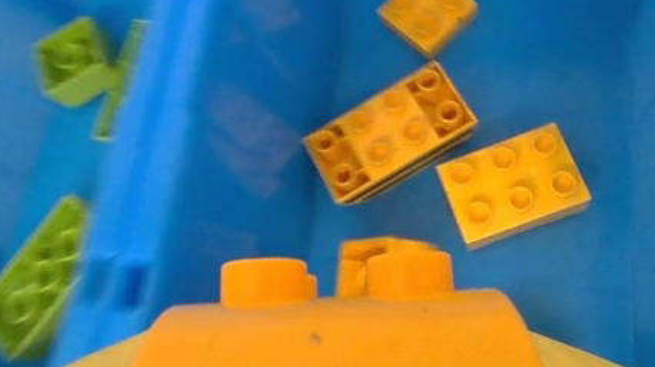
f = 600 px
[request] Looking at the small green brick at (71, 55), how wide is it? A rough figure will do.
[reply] Just about 4 centimetres.
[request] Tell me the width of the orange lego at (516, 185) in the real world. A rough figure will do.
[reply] Approximately 3 centimetres.
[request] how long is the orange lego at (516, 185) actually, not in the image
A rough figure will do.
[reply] It measures roughly 5 centimetres.
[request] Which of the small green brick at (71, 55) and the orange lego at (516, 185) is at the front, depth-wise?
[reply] The nearer one is the orange lego.
